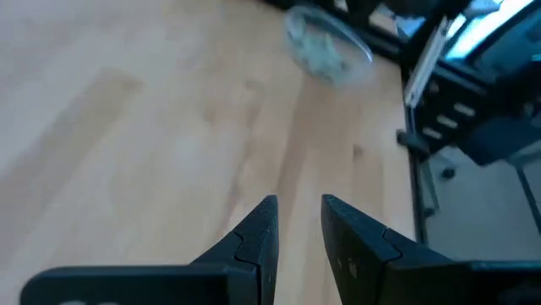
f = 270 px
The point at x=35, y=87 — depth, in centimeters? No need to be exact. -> 28
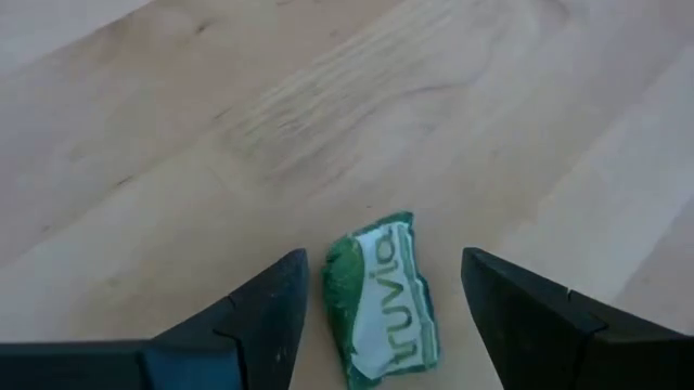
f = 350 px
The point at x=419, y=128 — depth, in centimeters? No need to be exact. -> 12
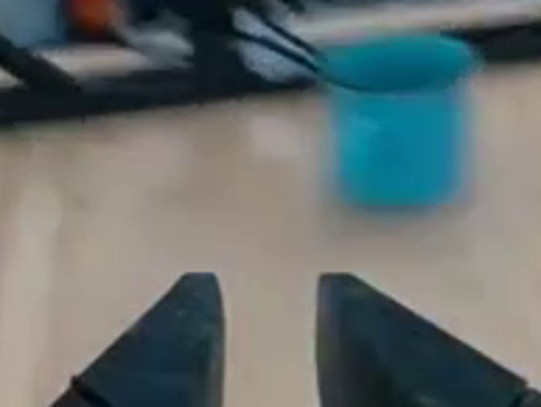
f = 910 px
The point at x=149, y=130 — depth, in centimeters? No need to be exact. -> 79
